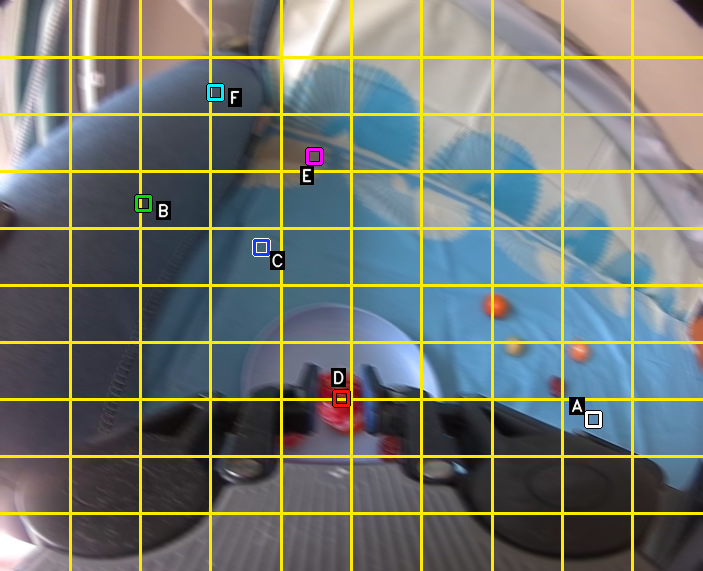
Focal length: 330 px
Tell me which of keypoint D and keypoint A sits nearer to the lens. Keypoint D.
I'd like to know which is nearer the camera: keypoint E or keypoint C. Keypoint C.
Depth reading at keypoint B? 23.6 cm.
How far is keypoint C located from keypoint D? 21.6 cm.
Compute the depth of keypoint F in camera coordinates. 35.8 cm.
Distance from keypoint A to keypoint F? 75.9 cm.
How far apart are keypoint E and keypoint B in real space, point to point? 37.6 cm.
